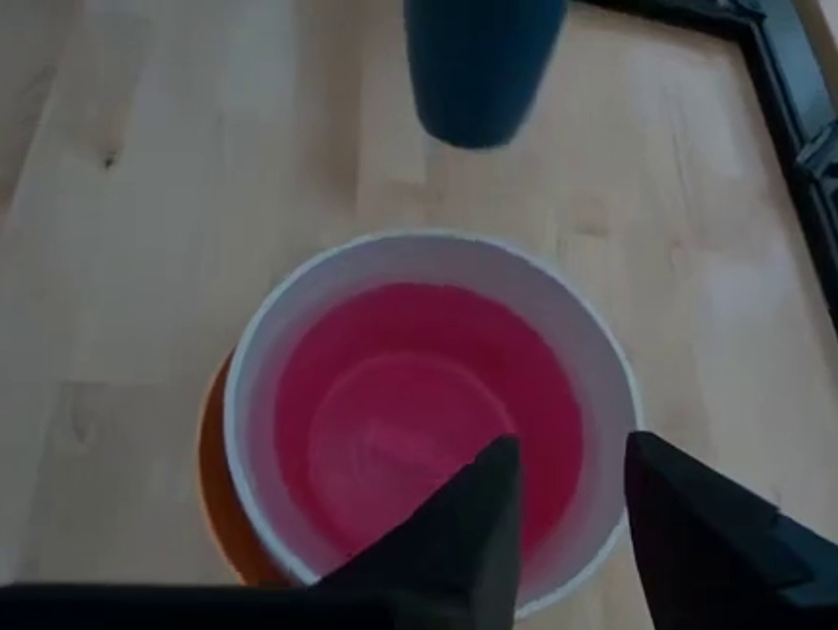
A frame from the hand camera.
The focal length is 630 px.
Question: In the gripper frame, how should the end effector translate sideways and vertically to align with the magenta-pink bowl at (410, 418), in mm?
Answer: 57 mm left, then 72 mm down.

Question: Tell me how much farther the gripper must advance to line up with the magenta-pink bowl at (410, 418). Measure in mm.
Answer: Around 159 mm.

